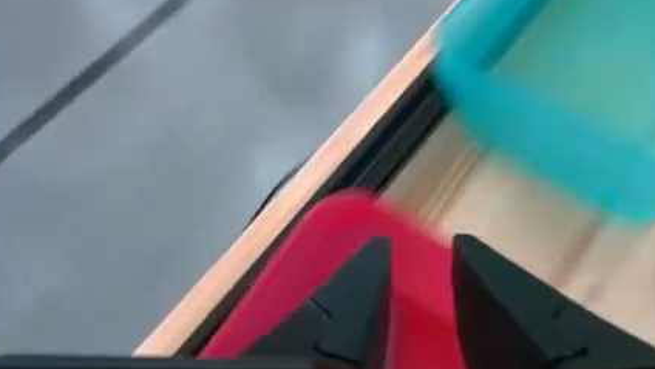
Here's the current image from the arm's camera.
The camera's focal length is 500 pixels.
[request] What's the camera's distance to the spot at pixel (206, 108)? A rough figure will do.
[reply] 1.5 m
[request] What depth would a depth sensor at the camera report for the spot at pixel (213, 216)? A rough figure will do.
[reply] 1.3 m
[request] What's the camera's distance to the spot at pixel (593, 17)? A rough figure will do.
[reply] 0.3 m
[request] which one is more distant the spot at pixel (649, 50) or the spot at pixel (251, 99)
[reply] the spot at pixel (251, 99)
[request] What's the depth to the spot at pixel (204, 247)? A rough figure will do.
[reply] 1.2 m
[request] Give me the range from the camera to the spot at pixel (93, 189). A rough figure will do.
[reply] 1.4 m
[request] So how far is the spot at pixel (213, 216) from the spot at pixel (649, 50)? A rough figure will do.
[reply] 1.1 m
